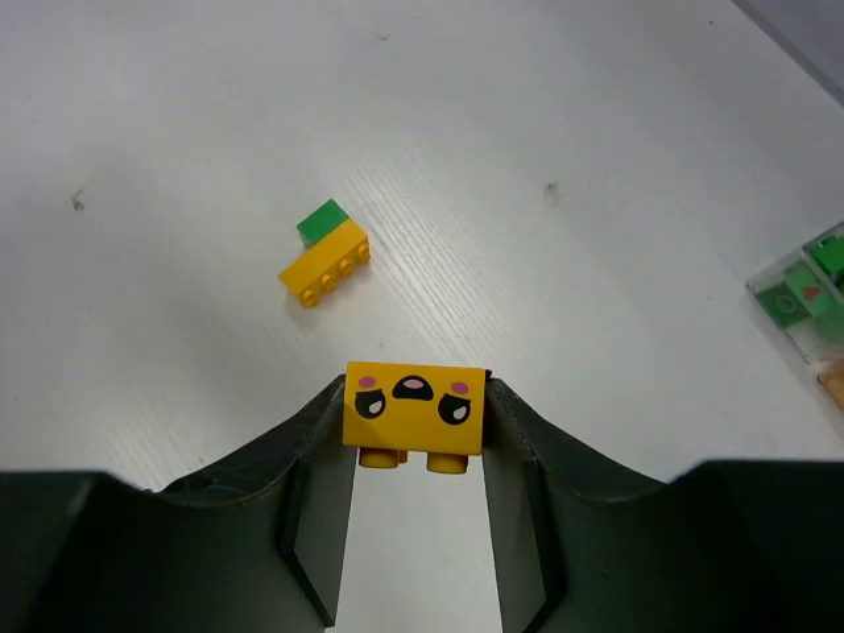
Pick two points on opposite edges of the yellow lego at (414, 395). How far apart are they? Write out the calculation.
Real span ≈ 1.8 cm
Edge pixels: (411, 449), (416, 365)
Span in the image = √((416 - 411)² + (449 - 365)²) = 84 px
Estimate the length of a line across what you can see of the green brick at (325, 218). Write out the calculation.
Real span ≈ 3.4 cm
Edge pixels: (301, 238), (340, 207)
Span in the image = √((340 - 301)² + (238 - 207)²) = 50 px
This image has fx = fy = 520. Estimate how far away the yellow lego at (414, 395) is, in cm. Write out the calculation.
Depth = focal length × real span / span in the image = 520 × 1.8 / 84 = 11.1 cm
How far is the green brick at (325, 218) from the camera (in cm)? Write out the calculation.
Depth = focal length × real span / span in the image = 520 × 3.4 / 50 = 35.4 cm
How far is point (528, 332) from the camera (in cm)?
36.7
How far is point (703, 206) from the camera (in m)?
0.401
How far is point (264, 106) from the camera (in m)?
0.409
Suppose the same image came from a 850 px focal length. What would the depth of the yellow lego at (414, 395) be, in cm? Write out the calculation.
Depth = focal length × real span / span in the image = 850 × 1.8 / 84 = 18.2 cm
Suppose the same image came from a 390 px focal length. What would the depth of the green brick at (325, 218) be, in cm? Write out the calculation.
Depth = focal length × real span / span in the image = 390 × 3.4 / 50 = 26.5 cm
